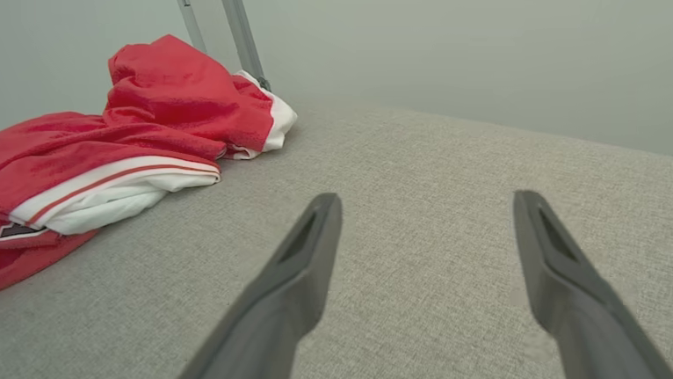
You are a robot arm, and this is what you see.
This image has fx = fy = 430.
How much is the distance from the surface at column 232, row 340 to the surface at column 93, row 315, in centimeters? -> About 25.5 centimeters.
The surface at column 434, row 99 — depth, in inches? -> Roughly 31.0 inches from the viewpoint.
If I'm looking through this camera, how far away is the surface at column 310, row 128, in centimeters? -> Close to 45.5 centimeters.
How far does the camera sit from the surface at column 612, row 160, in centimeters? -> It's roughly 31.6 centimeters from the lens.
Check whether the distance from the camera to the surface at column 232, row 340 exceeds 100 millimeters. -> no
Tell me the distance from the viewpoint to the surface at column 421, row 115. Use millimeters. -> Approximately 463 millimeters.
